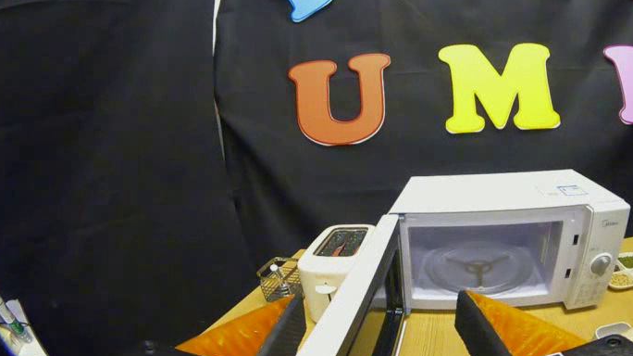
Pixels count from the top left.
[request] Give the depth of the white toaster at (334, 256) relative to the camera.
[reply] 19.6 inches
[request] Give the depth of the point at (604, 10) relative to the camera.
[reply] 17.3 inches
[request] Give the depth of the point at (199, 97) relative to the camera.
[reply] 34.5 inches
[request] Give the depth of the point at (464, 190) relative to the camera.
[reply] 19.6 inches
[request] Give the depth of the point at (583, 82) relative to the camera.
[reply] 22.2 inches
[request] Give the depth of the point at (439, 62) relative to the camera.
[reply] 28.7 inches
